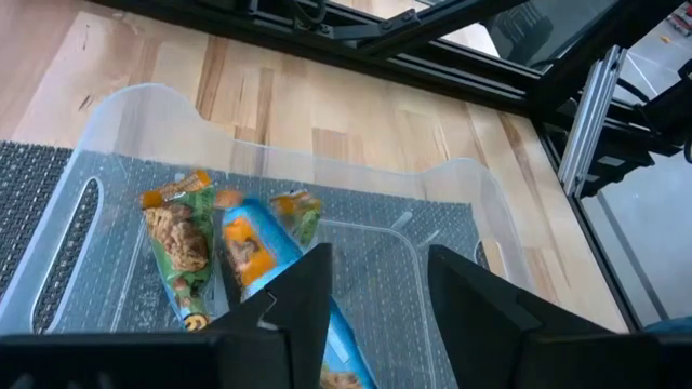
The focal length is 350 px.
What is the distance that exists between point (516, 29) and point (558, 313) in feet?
5.10

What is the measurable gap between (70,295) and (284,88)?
0.20m

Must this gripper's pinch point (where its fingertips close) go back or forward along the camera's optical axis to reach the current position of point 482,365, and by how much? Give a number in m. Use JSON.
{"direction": "back", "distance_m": 0.039}

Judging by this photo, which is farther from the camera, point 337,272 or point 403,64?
point 403,64

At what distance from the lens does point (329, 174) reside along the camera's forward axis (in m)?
0.26

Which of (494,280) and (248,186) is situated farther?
(248,186)

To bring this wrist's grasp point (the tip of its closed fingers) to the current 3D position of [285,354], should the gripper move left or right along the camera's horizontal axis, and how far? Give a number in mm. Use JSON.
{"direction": "left", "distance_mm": 20}

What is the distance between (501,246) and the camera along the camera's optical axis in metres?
0.29

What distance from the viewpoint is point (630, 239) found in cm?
178.2

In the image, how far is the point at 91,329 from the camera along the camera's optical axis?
16.1 centimetres

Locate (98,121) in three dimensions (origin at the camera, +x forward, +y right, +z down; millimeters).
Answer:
(213, -154, -47)

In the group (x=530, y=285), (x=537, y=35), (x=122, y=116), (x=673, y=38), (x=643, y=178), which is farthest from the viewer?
(x=673, y=38)

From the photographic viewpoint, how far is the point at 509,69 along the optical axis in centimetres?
42.3

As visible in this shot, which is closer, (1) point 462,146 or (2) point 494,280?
(2) point 494,280

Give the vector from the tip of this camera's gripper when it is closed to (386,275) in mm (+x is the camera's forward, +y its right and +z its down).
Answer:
(125, 15, 33)

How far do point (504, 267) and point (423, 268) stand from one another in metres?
0.08

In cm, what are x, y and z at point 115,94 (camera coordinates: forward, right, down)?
(22.5, -15.2, -6.7)

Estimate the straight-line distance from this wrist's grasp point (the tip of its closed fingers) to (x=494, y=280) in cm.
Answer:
3.8

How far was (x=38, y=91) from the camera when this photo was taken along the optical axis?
0.21 m

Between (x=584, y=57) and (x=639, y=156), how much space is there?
0.765 ft

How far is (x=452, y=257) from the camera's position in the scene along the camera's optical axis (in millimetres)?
94

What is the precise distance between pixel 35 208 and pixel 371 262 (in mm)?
189

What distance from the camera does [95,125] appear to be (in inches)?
8.31

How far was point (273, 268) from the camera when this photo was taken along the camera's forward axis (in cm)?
16.5

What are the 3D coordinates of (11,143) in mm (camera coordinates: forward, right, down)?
(189, -184, -30)

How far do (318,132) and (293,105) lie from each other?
3.1 cm

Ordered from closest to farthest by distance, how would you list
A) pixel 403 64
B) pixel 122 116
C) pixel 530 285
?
pixel 122 116 < pixel 530 285 < pixel 403 64
